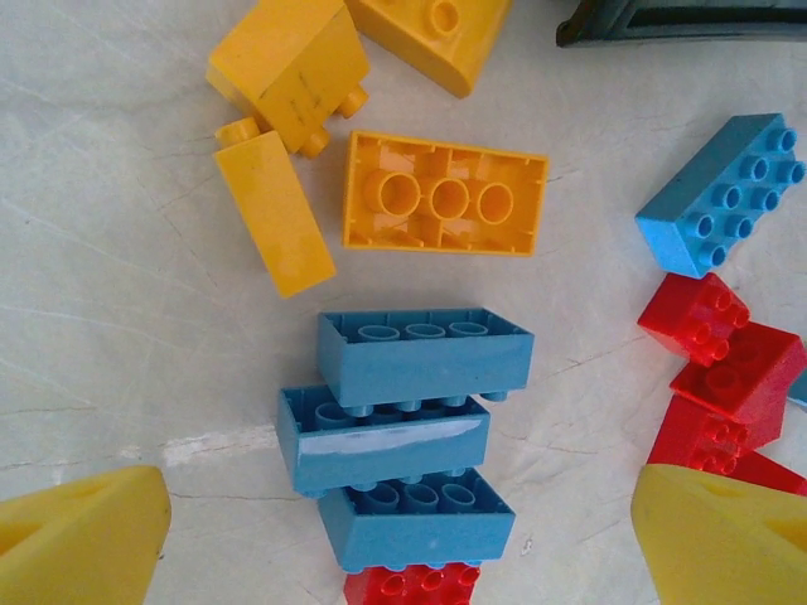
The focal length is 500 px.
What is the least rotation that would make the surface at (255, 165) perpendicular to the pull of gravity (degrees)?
3 deg
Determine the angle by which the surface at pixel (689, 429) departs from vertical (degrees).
3 deg
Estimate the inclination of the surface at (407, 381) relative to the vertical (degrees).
88 deg
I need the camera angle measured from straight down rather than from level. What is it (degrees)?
27 deg
